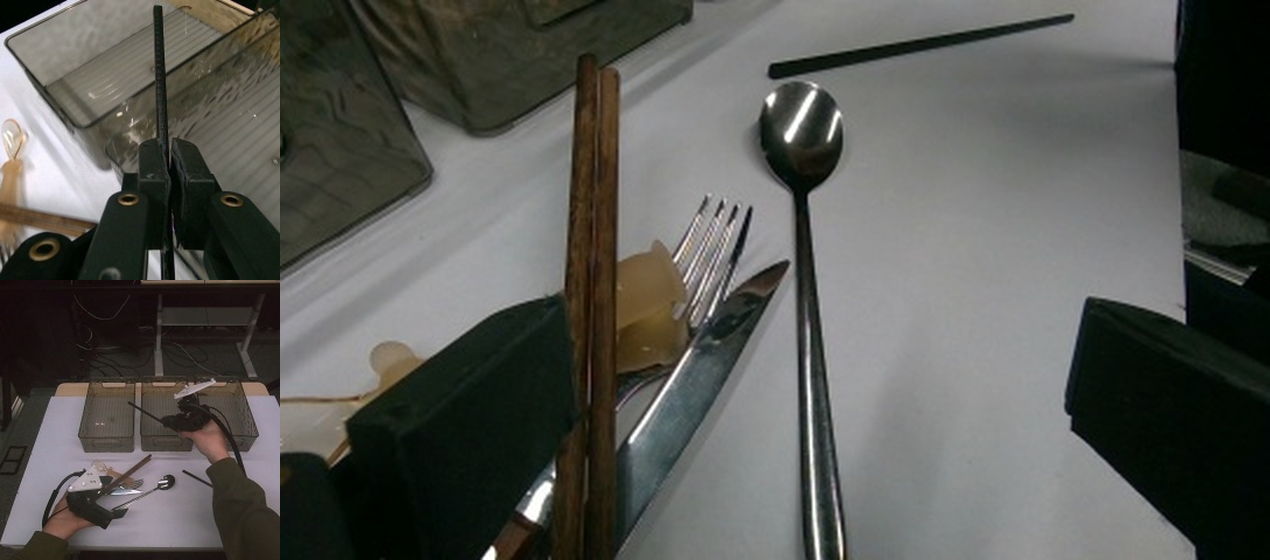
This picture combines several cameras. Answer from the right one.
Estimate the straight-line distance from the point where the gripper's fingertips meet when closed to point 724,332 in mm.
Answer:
48

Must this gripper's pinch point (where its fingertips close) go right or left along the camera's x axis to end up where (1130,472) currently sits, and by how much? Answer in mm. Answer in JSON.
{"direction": "right", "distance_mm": 42}

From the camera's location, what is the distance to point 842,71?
27.0 centimetres

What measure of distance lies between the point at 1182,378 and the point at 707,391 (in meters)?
0.107

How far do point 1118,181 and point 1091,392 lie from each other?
0.202m

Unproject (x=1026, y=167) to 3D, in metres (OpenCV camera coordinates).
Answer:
(0.116, -0.052, 0.232)

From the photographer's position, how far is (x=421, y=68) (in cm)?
18.9

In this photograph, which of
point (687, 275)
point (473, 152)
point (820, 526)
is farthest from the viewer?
point (473, 152)

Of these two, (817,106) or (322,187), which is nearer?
(322,187)

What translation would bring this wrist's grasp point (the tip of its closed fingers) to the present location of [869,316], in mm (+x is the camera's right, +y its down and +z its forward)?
(22, 4, 55)

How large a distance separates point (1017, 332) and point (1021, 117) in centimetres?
14.1

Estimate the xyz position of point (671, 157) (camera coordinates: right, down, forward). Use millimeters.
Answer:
(-43, -51, 209)

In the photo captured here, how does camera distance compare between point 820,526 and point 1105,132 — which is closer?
point 820,526

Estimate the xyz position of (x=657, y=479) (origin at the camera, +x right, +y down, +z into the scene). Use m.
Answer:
(-0.029, 0.049, 0.125)

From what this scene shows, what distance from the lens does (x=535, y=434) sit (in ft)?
0.240

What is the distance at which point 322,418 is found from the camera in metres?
0.126

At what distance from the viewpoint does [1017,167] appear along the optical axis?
23.2 centimetres

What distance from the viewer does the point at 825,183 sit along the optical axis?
0.209m

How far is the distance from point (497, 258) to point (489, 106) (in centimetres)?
7.0

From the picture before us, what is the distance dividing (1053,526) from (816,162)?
14.6 cm

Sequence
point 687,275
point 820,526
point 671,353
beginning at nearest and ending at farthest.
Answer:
1. point 820,526
2. point 671,353
3. point 687,275

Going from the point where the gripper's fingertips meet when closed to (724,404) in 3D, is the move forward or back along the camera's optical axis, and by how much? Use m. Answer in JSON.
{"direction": "forward", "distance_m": 0.029}

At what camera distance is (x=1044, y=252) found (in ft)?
0.647

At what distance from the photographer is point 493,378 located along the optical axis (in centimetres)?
6.4

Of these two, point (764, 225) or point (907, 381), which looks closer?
point (907, 381)

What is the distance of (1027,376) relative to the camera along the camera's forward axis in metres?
0.160

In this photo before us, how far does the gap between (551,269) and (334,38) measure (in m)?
0.084
